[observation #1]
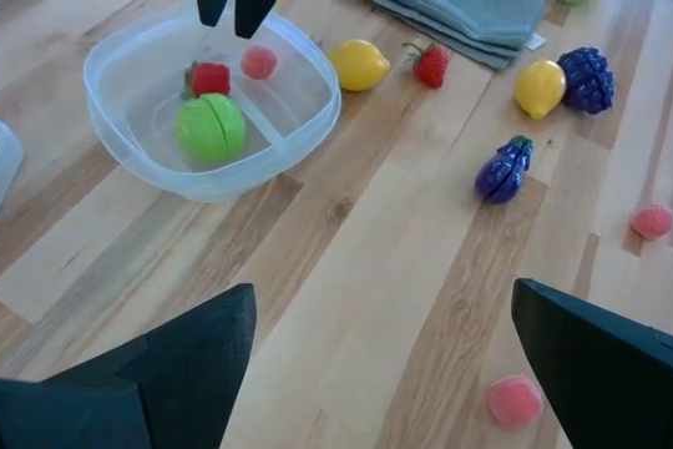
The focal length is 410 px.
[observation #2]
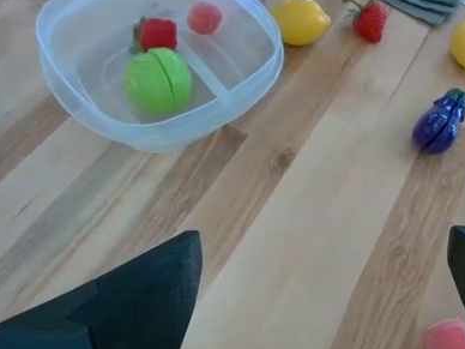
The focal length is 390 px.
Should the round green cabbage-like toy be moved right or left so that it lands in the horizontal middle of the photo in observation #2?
Right
